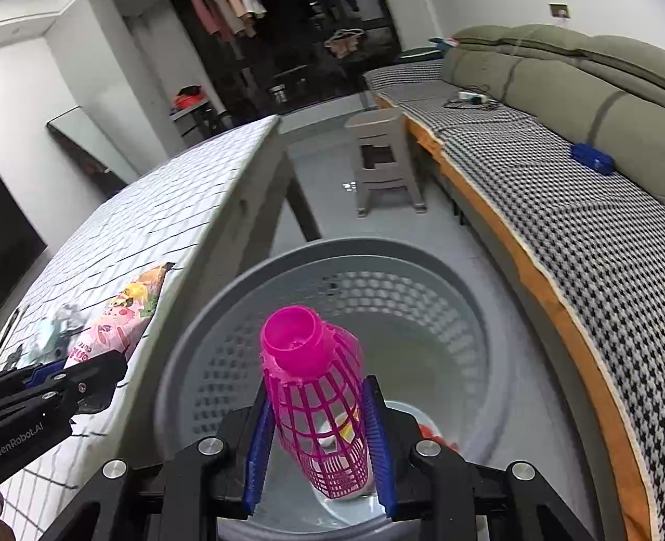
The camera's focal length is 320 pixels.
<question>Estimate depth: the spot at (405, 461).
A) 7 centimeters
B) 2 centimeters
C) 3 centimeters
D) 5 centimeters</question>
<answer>A</answer>
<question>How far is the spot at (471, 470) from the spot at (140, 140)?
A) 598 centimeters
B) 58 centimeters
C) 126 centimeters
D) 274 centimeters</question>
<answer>D</answer>
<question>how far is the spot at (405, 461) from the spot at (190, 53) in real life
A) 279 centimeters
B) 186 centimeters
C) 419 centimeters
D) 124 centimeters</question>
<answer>C</answer>
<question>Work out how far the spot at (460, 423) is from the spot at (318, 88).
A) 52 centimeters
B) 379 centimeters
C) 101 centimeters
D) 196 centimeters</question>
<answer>B</answer>
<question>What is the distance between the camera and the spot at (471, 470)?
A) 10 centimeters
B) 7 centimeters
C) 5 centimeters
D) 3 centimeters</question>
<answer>B</answer>
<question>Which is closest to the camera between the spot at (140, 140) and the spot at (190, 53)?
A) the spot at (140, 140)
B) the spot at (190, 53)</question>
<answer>A</answer>
